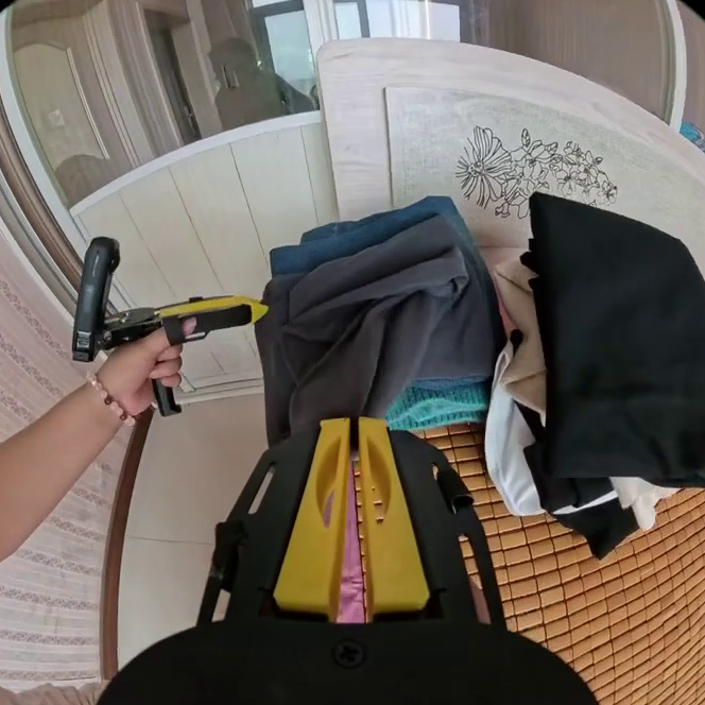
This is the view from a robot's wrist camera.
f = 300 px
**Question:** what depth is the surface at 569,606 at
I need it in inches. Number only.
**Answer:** 10.5

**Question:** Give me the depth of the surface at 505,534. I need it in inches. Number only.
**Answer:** 14.8

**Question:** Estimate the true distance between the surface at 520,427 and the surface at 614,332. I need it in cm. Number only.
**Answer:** 17.2

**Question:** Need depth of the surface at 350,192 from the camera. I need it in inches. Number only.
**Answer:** 23.2

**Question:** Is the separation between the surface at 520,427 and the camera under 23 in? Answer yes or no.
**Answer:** yes

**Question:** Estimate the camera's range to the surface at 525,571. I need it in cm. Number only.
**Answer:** 32.7

